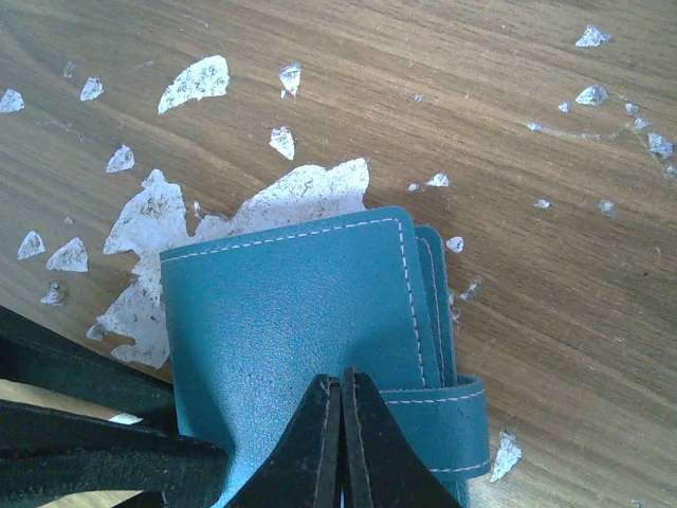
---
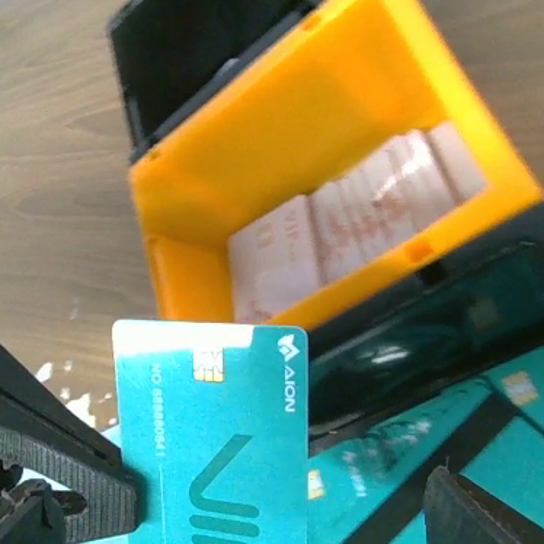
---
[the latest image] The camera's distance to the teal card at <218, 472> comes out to 0.151 meters.
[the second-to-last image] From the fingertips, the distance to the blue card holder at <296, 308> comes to 0.024 meters.
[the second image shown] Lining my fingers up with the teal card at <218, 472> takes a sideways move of 0.007 meters to the left.
